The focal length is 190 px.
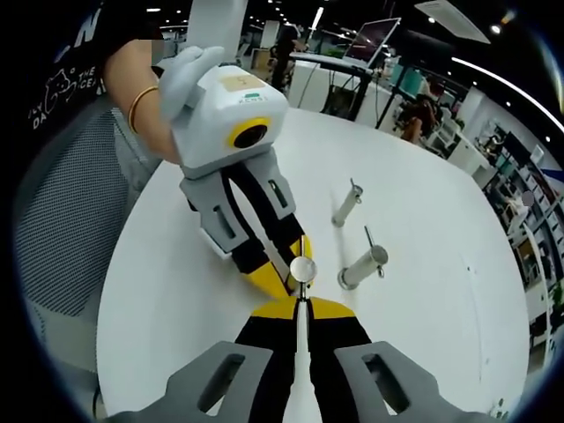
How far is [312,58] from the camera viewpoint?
0.400 meters

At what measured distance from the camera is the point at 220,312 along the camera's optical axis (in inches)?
5.89

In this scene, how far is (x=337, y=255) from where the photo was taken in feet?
0.703

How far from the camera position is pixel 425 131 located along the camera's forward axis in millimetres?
1658

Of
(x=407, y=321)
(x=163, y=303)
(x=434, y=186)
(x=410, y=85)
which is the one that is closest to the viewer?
(x=163, y=303)

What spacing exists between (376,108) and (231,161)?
2.146 m

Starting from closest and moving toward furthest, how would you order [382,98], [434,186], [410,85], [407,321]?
[407,321], [434,186], [410,85], [382,98]

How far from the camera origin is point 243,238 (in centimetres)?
13.3

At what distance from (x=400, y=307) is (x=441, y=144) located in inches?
150.13

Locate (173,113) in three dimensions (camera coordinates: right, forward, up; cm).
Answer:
(-6.8, 7.7, 5.7)

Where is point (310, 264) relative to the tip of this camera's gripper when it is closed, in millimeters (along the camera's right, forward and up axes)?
(8, 5, 26)

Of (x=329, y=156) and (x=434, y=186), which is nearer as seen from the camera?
(x=329, y=156)

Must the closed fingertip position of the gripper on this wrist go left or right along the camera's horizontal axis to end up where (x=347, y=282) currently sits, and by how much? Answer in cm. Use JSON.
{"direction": "right", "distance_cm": 5.3}

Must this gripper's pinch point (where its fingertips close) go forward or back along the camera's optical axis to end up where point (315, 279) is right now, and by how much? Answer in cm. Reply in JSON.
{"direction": "forward", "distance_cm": 6.5}

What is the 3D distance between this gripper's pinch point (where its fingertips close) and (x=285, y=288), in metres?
0.021

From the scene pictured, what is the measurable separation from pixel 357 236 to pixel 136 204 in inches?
12.29

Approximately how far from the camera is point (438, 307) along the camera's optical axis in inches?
7.32

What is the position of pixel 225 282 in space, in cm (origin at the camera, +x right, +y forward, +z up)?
(-6.9, 16.9, -6.7)

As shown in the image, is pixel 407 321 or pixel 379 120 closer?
pixel 407 321

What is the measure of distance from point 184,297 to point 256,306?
0.239 ft

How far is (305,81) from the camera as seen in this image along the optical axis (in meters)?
1.552

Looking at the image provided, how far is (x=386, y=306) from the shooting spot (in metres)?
0.182

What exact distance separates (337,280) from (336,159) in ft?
0.766

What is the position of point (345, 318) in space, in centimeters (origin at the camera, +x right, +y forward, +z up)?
(2.5, 7.7, -4.9)

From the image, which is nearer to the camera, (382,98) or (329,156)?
(329,156)

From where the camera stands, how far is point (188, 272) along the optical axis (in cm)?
16.4

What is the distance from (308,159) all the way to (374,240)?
178 millimetres
